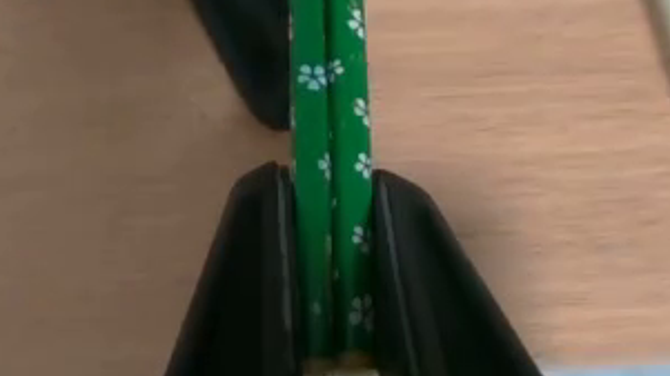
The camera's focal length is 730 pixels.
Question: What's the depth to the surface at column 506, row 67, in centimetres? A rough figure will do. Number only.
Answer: 18

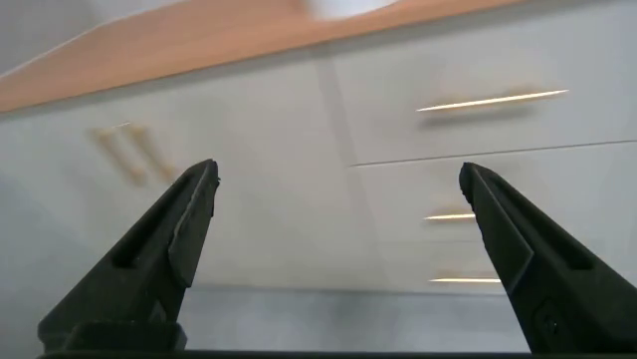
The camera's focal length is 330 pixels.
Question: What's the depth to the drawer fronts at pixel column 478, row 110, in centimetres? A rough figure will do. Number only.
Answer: 47

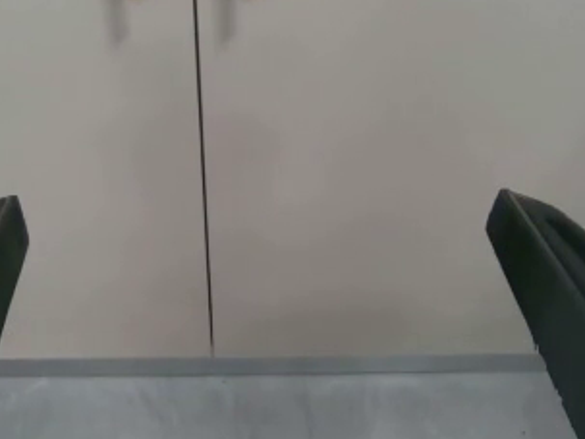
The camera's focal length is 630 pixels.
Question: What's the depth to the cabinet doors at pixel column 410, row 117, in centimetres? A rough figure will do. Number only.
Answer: 54

